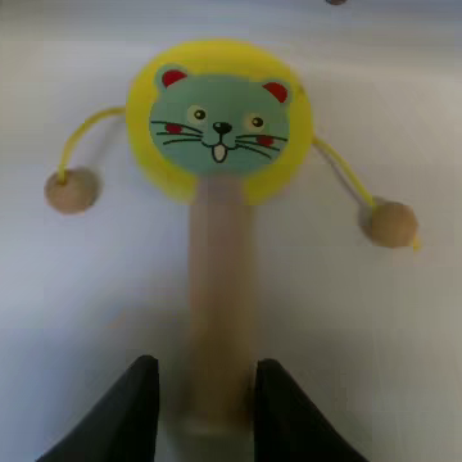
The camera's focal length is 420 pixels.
The yellow lion rattle seen at 218,116: how do the jaws need to move on all three axes to get there?
Options: 0.1 in right, 2.1 in up, 0.9 in forward | 0.1 in right, 2.1 in down, 0.9 in forward
Answer: 0.1 in right, 2.1 in up, 0.9 in forward
